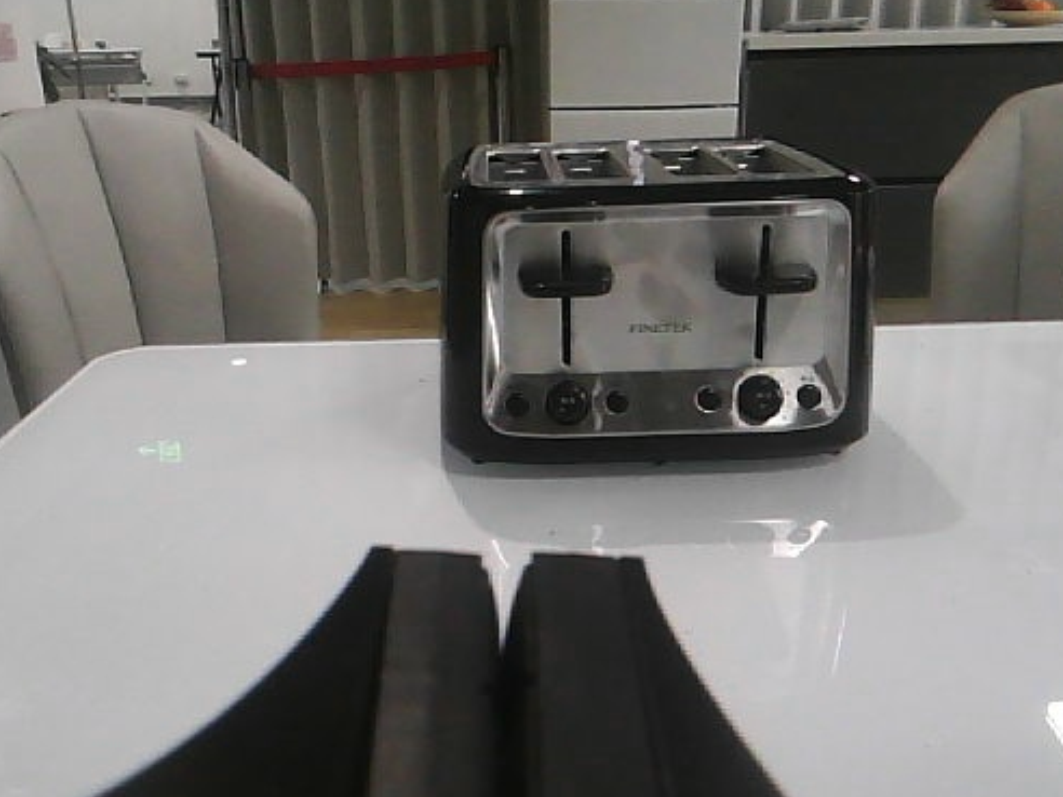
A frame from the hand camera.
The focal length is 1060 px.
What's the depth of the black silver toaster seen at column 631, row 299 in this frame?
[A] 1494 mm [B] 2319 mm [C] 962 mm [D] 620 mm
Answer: [D] 620 mm
